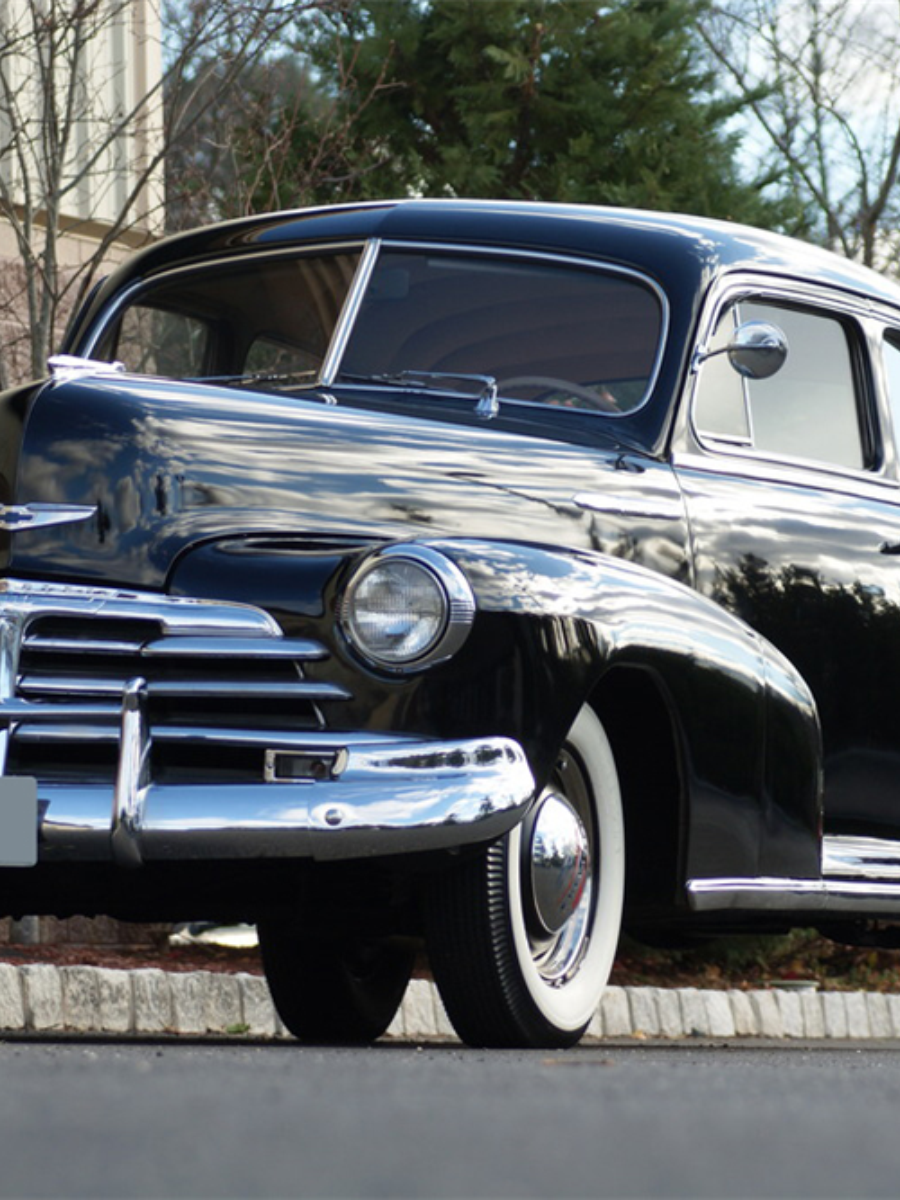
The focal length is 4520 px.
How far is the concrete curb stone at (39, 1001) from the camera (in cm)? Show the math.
Edge pixels: (39, 964), (47, 1029)
Physical size ≈ 19.2 cm
Apparent size = √((47 - 39)² + (1029 - 964)²) = 65 px
Depth = focal length × physical size / apparent size = 4520 × 19.2 / 65 = 1335.1 cm
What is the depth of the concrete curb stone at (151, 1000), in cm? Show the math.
Edge pixels: (149, 968), (153, 1033)
Physical size ≈ 19.6 cm
Apparent size = √((153 - 149)² + (1033 - 968)²) = 65 px
Depth = focal length × physical size / apparent size = 4520 × 19.6 / 65 = 1363.0 cm
